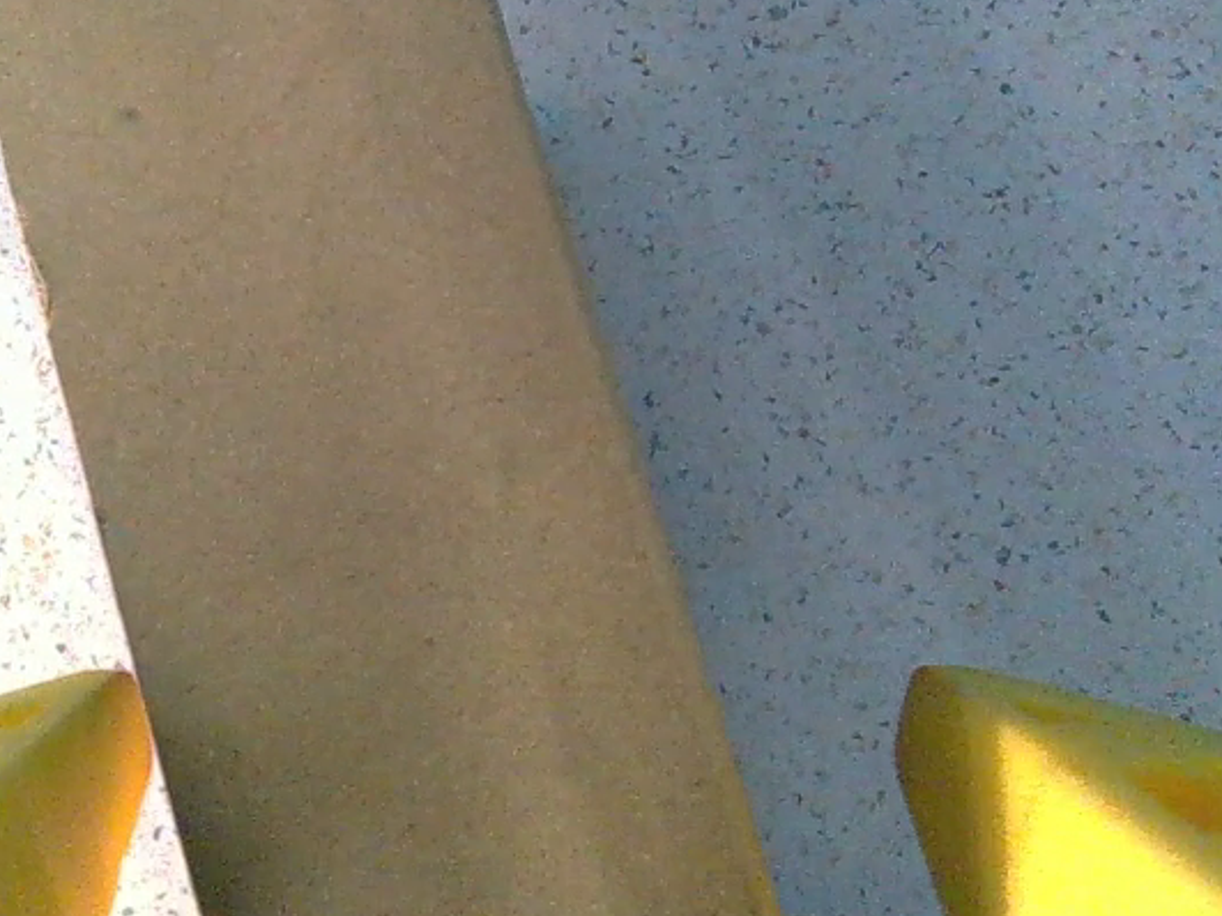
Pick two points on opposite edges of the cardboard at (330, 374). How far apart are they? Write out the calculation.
Actual size ≈ 4.8 cm
Edge pixels: (80, 441), (585, 306)
Size in pixels = √((585 − 80)² + (441 − 306)²) = 523 px
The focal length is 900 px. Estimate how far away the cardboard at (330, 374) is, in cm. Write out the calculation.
Depth = focal length × actual size / size in pixels = 900 × 4.8 / 523 = 8.3 cm
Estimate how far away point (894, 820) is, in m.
0.227
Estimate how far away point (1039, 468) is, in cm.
22.9
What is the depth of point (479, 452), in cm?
7.9
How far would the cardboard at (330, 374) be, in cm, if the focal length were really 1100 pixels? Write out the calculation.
Depth = focal length × actual size / size in pixels = 1100 × 4.8 / 523 = 10.1 cm
